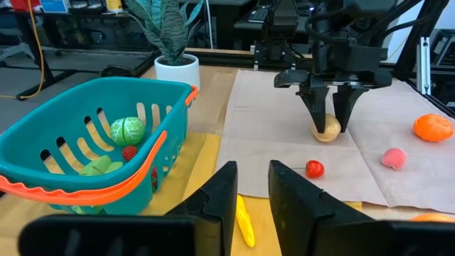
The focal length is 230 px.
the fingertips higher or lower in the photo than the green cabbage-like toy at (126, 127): lower
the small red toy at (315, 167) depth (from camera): 315 mm
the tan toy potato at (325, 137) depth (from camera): 379 mm
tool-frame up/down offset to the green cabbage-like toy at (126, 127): down: 61 mm
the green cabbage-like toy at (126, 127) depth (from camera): 351 mm
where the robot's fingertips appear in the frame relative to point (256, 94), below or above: below
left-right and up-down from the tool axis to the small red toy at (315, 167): right: 107 mm, then down: 100 mm
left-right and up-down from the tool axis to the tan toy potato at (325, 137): right: 148 mm, then down: 85 mm
